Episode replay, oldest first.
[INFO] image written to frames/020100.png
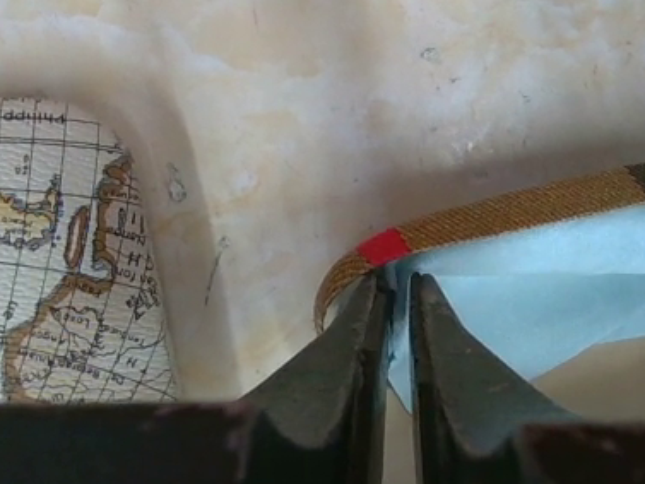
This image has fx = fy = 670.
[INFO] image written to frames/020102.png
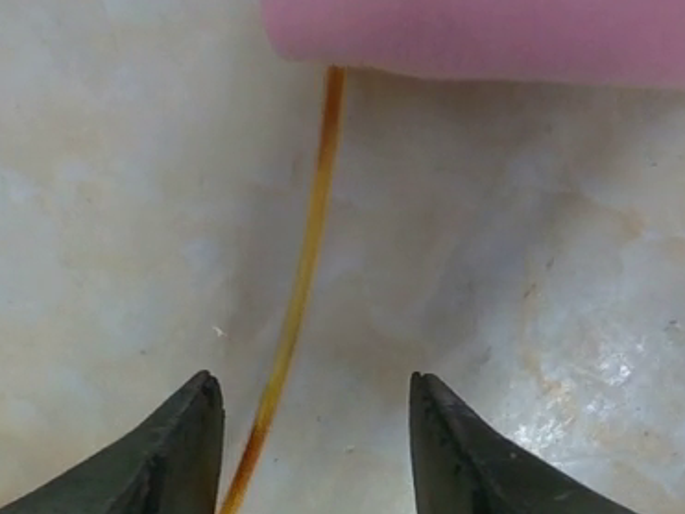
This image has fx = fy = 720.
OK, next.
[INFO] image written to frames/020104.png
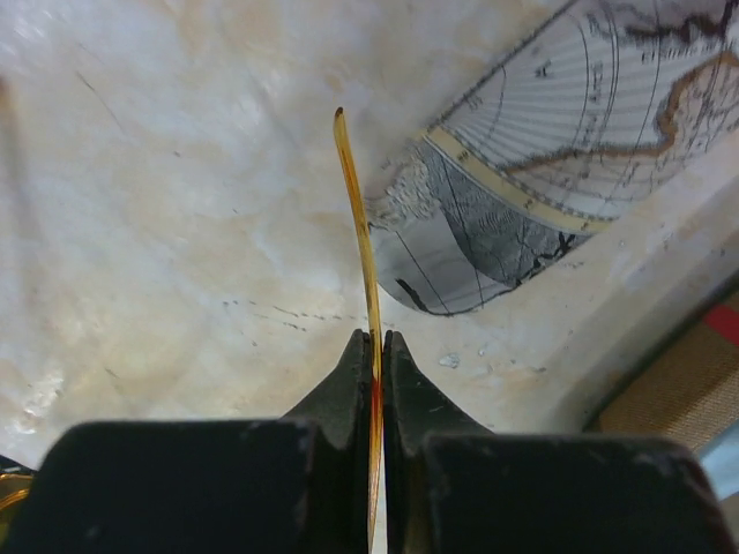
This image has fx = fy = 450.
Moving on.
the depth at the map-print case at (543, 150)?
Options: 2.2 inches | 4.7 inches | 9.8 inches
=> 4.7 inches
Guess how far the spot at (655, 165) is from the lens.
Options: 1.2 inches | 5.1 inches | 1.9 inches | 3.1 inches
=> 5.1 inches
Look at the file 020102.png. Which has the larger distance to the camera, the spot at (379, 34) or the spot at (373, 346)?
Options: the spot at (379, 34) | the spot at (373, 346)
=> the spot at (373, 346)
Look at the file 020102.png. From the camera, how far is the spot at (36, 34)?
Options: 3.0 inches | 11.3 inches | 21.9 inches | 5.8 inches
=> 5.8 inches
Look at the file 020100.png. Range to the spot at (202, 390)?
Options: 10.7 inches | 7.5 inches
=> 7.5 inches
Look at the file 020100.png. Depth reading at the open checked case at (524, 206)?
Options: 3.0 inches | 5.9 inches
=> 5.9 inches
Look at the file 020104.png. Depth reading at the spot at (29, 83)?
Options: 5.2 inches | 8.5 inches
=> 5.2 inches
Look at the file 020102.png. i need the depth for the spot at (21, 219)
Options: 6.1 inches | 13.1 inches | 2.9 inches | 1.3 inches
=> 6.1 inches
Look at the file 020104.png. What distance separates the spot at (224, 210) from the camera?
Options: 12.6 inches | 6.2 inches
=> 6.2 inches
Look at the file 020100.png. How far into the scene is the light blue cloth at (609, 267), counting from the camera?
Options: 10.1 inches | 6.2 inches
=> 6.2 inches
